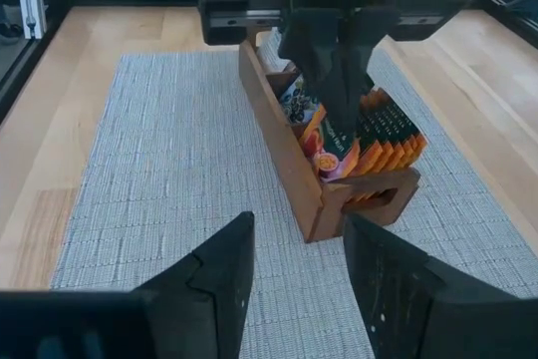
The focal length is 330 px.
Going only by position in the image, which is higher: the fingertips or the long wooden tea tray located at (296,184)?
the long wooden tea tray located at (296,184)
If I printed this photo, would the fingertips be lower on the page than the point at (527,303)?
no
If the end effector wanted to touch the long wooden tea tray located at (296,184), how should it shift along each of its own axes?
right 8 mm, down 37 mm, forward 136 mm
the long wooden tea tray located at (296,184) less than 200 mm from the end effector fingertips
yes
